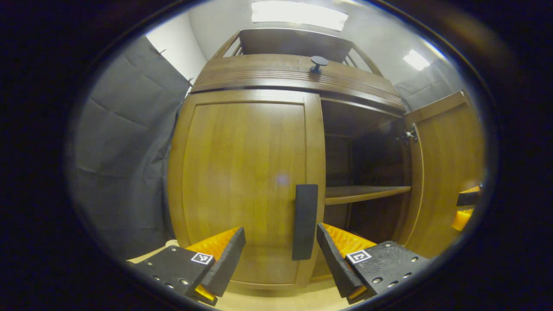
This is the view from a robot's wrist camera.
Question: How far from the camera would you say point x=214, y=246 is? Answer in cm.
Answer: I'd estimate 7.8 centimetres.

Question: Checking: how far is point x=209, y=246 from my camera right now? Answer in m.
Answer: Close to 0.076 metres.

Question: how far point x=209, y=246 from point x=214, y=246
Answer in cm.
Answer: Close to 0.5 centimetres.

